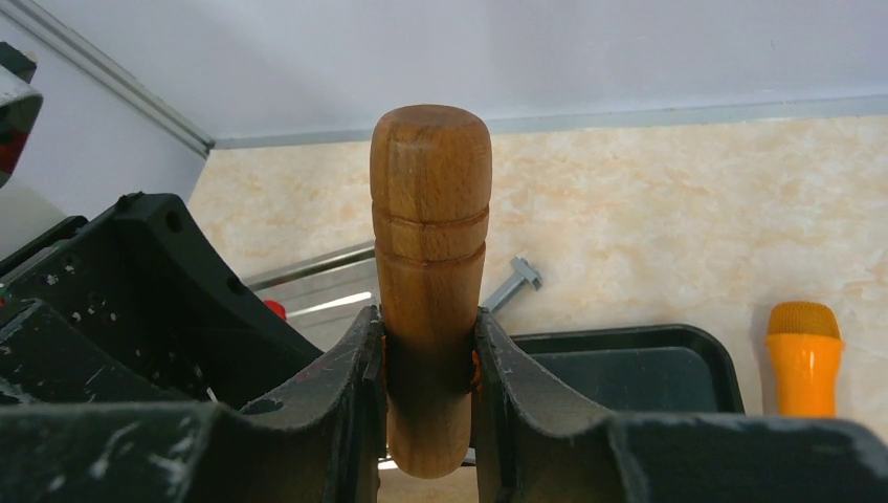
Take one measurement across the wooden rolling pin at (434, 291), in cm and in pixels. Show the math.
Real size ~ 2.5 cm
Edge pixels: (380, 291), (479, 291)
Apparent size = 479 - 380 = 99 px
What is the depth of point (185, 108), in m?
0.736
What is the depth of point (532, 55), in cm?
48.7
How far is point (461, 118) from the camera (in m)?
0.098
